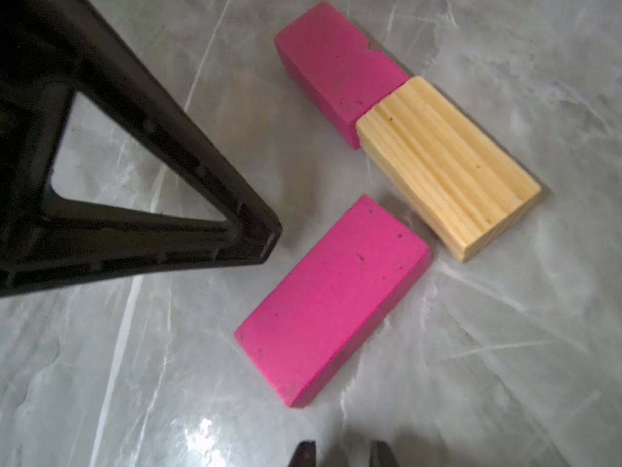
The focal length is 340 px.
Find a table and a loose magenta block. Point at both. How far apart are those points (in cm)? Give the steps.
Table: pixel (621, 385), depth ≈ 9.3 cm
Loose magenta block: pixel (332, 298), depth ≈ 10.2 cm
Difference in the image plane ≈ 8.2 cm
Depth difference = 10.2 - 9.3 = 0.9 cm
Distance = sqrt(difference in the image plane^2 + depth difference^2) = sqrt(8.2^2 + 0.9^2) = 8.2 cm
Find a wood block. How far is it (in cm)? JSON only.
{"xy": [449, 169], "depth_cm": 10.9}
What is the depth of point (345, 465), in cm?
10.1
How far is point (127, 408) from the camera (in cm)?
12.2
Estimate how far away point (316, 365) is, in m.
0.097
